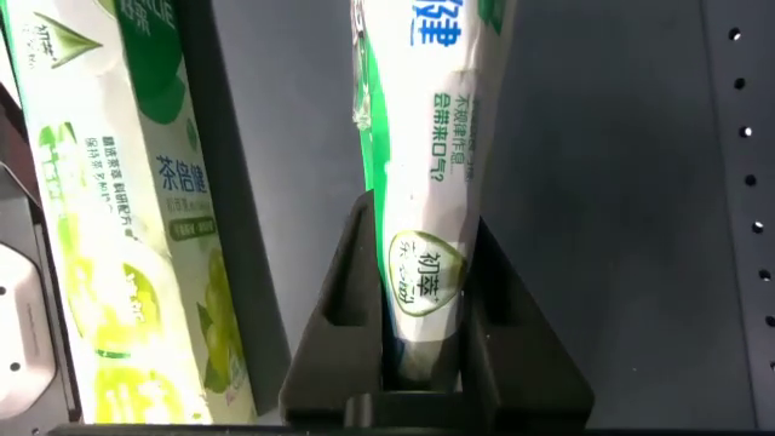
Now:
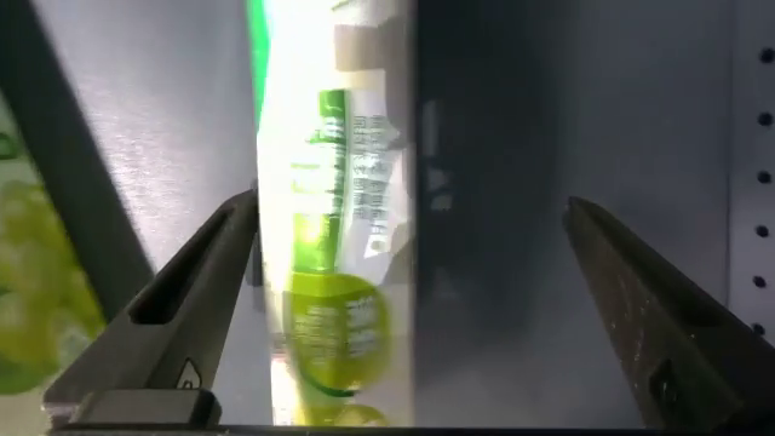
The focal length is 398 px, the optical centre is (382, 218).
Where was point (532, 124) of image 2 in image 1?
[567, 222]
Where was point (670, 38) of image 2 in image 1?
[670, 164]
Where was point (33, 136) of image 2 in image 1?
[223, 218]
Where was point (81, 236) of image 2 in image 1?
[240, 290]
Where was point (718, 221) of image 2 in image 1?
[728, 306]
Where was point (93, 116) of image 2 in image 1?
[265, 207]
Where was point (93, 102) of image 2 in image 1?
[266, 197]
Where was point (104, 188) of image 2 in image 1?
[262, 256]
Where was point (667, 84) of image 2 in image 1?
[671, 196]
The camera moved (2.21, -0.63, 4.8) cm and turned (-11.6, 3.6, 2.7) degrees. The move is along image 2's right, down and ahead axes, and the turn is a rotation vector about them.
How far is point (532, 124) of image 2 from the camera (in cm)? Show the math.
Match in image 1: (567, 222)
Lens distortion: small
With the camera's turn undone = (567, 222) rotated by (11.6, -3.6, -2.7) degrees = (539, 133)
Parallax in y = 133 - 124 = 9 px, too small to triangulate
Depth: about 14.2 cm
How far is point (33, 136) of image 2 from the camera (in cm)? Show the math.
Match in image 1: (223, 218)
Lens distortion: small
With the camera's turn undone = (223, 218) rotated by (11.6, -3.6, -2.7) degrees = (188, 144)
Parallax in x = 188 - 33 = 155 px
Pixels from centre = 188 - 382 = -194 px
Depth = (focal length * move right - pixels from centre * move ahead) / parallax = (398 * 2.21 - (-194) * 4.8) / 155 = (879.58 - (-931.2)) / 155 = 1810.78 / 155 = 11.7 cm
